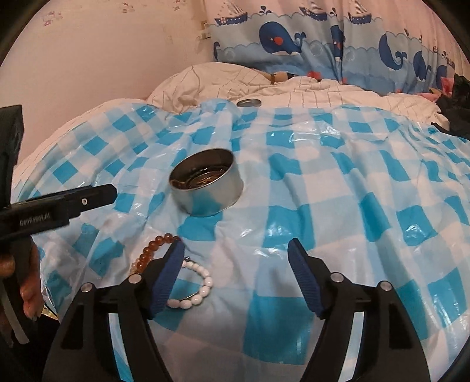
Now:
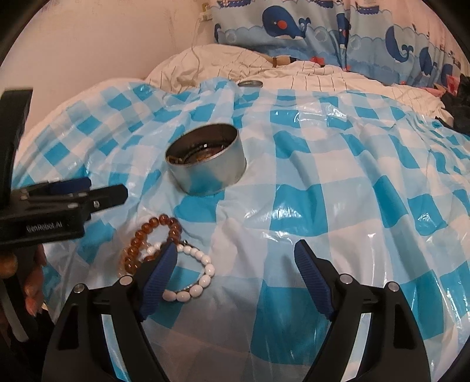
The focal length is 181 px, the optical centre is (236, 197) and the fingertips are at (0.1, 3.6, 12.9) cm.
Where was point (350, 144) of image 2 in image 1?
[340, 163]
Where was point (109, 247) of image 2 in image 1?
[119, 262]
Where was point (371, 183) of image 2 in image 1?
[358, 200]
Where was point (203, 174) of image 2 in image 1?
[203, 197]
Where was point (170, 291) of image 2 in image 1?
[174, 300]
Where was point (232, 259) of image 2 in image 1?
[228, 273]
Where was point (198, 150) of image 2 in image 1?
[198, 173]
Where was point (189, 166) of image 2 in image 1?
[190, 190]
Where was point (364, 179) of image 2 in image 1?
[351, 197]
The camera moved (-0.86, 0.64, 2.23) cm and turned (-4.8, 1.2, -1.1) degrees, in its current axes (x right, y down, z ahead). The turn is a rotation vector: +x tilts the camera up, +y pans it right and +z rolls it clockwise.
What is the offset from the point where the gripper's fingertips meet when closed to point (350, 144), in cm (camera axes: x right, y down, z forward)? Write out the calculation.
In image 1: (340, 163)
Lens distortion: too large to triangulate
Depth ≈ 20.6 cm
Right of the camera ≈ 15.8 cm
Down from the camera ≈ -7.3 cm
From the fingertips = (right, down, depth) − fingertips = (15.8, -7.3, 20.6) − (0.1, 3.6, 12.9) = (15.7, -10.9, 7.7) cm
Would the fingertips close on that exact spot? no
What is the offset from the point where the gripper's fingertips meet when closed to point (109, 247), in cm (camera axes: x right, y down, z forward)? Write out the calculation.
In image 1: (119, 262)
Lens distortion: too large to triangulate
Depth ≈ 14.1 cm
Right of the camera ≈ -12.5 cm
Down from the camera ≈ 4.9 cm
From the fingertips = (right, down, depth) − fingertips = (-12.5, 4.9, 14.1) − (0.1, 3.6, 12.9) = (-12.6, 1.3, 1.2) cm
Would the fingertips close on that exact spot? no
